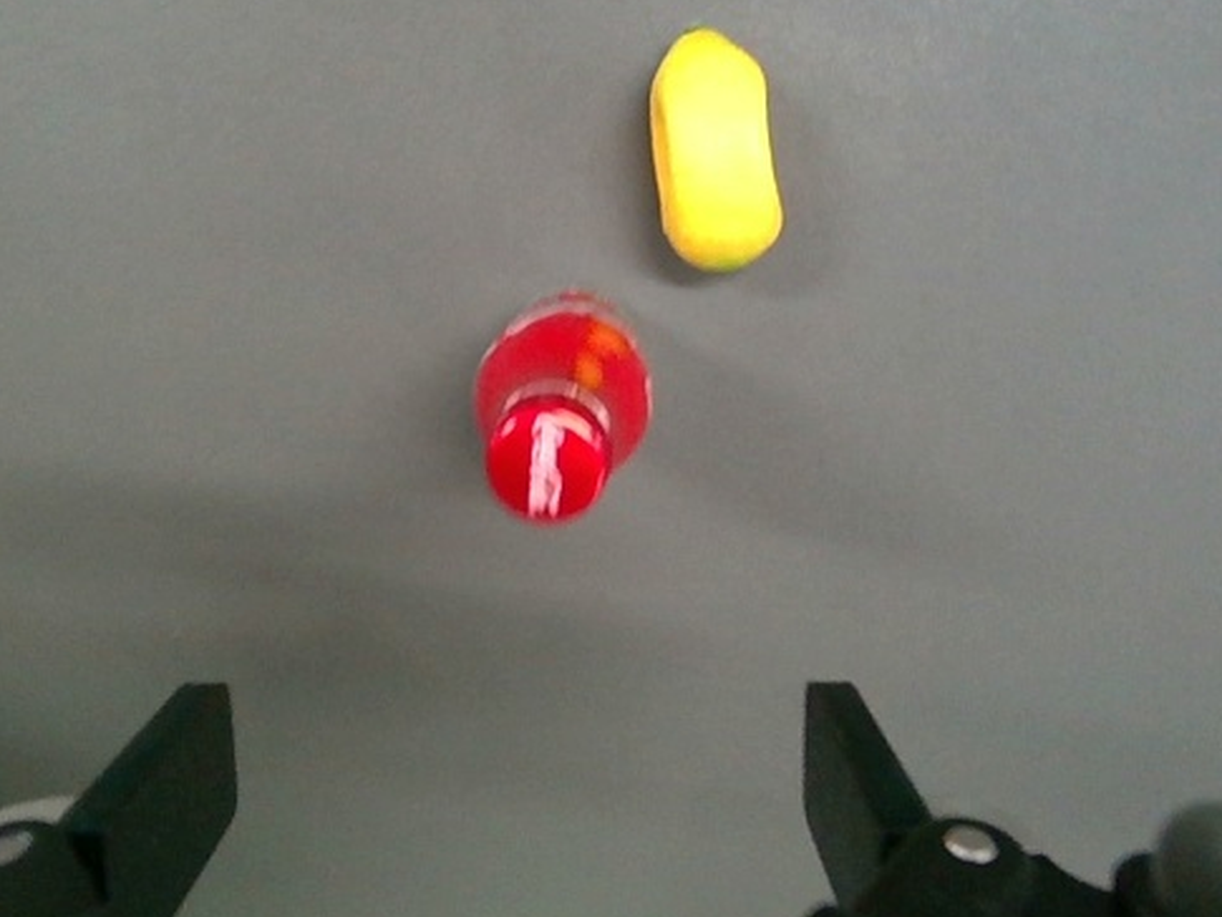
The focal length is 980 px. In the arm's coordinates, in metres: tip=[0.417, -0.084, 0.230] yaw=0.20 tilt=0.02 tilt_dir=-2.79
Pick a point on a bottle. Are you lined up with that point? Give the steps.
Bottle: at (565, 381)
Going straight down, the gripper lands at: (559, 423)
Gap right in the image ≈ 0.007 m
Gap up in the image ≈ 0.040 m
Image right, in the arm's axes = (cos(yaw), sin(yaw)) = (cos(0.20), sin(0.20)) = (0.980, 0.199)
Image up, in the arm's axes = (-sin(yaw), cos(yaw)) = (-0.199, 0.980)
Move = gap right × image right + gap up × image up = 0.007 × (0.980, 0.199) + 0.040 × (-0.199, 0.980) = (-0.001, 0.041) m
Goal = tip + move = (0.417, -0.084) + (-0.001, 0.041) = (0.416, -0.043) m
Length of the move = √((-0.001)² + 0.041²) = 0.041 m
Lined up (within 0.02 m)? 0.041 ≥ 0.02, so no
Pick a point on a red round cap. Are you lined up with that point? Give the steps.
Red round cap: at (548, 457)
Going straight down, the gripper lands at: (559, 423)
Gap right in the image ≈ 0.005 m
Gap up in the image ≈ 0.028 m, after correcting for the viewing angle (in raw pixels, the point is below the landing spot)
Image right, in the arm's axes = (cos(yaw), sin(yaw)) = (cos(0.20), sin(0.20)) = (0.980, 0.199)
Image up, in the arm's axes = (-sin(yaw), cos(yaw)) = (-0.199, 0.980)
Move = gap right × image right + gap up × image up = 0.005 × (0.980, 0.199) + 0.028 × (-0.199, 0.980) = (-0.001, 0.028) m
Goal = tip + move = (0.417, -0.084) + (-0.001, 0.028) = (0.416, -0.056) m
Length of the move = √((-0.001)² + 0.028²) = 0.028 m
Lined up (within 0.02 m)? 0.028 ≥ 0.02, so no
